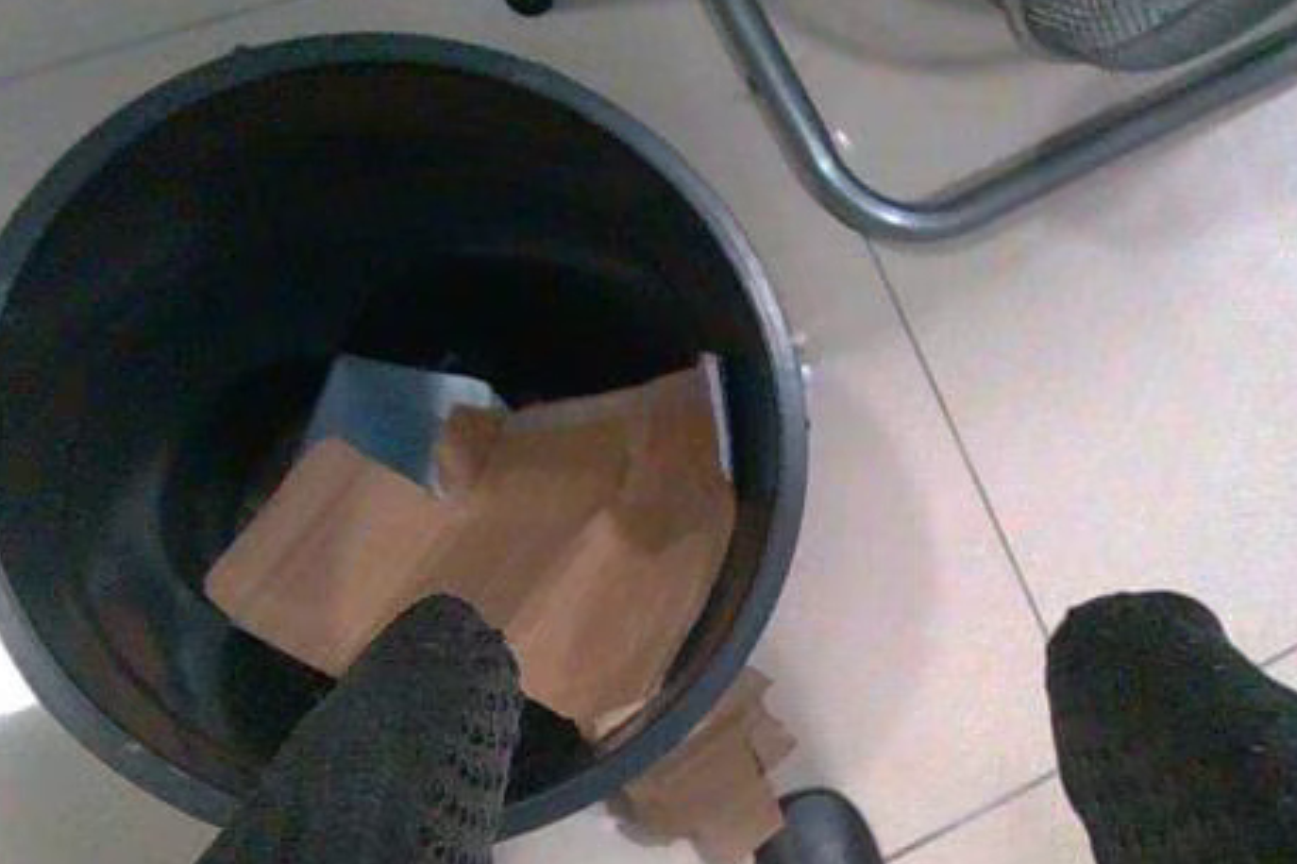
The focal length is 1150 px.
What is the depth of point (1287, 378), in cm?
72.1
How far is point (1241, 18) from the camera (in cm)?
54.7
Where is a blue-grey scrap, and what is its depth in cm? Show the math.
Pixel: (383, 423)
Edges: (388, 469), (419, 369)
Apparent span = √((419 − 388)² + (469 − 369)²) = 105 px
True span ≈ 5.2 cm
Distance from the camera = focal length × true span / apparent span = 1150 × 5.2 / 105 = 57.0 cm
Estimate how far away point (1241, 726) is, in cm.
7.5
